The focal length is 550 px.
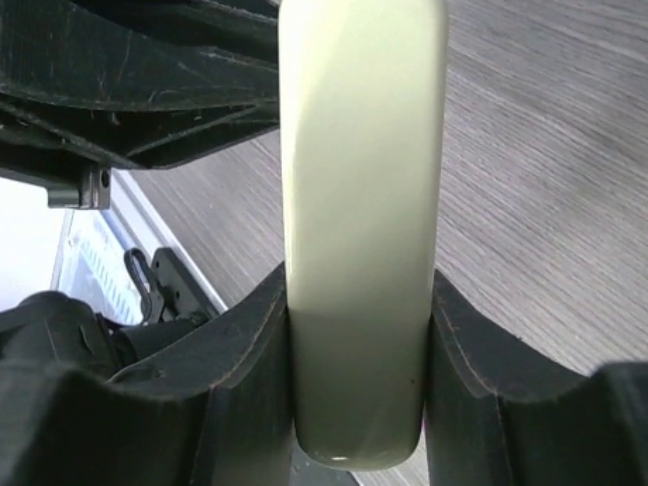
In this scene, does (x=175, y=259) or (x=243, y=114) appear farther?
(x=175, y=259)

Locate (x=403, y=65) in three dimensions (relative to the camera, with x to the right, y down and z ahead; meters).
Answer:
(0.013, -0.029, 0.087)

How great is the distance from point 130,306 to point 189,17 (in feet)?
1.42

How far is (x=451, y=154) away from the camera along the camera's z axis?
0.26 m

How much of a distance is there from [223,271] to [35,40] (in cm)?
31.8

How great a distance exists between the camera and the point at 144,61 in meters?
0.13

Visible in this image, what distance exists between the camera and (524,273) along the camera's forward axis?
0.23 meters

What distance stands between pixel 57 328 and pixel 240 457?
0.29 meters

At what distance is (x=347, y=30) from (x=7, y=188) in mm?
609

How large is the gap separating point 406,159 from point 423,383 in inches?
1.78

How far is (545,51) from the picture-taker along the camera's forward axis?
21.9 centimetres

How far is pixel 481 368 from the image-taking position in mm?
78

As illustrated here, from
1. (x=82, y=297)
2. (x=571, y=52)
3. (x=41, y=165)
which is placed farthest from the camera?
(x=82, y=297)

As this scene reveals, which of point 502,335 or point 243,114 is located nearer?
point 502,335

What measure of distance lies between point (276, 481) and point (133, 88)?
0.09 metres

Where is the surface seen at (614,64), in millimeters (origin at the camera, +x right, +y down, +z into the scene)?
(112, -69, 199)

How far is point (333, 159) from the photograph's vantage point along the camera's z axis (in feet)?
0.31

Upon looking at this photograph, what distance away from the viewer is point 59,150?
0.536 ft

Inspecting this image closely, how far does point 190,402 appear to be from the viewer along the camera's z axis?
2.27 inches

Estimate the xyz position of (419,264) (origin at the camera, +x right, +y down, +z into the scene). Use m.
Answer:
(0.018, 0.004, 0.101)

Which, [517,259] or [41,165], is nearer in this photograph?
[41,165]

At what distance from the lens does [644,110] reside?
19.3cm

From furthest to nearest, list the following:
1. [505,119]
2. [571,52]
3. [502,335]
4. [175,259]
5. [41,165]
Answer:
[175,259]
[505,119]
[571,52]
[41,165]
[502,335]
